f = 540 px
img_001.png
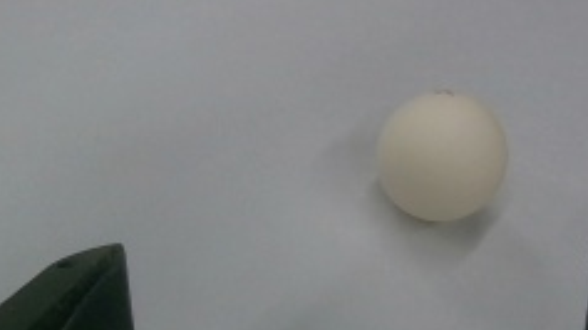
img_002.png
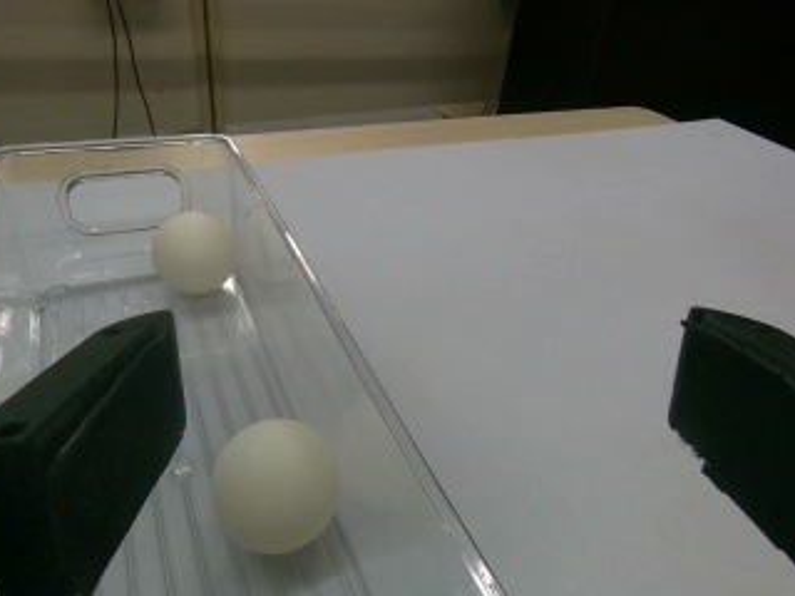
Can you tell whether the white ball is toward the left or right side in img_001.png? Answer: right
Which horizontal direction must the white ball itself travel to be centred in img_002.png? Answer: right
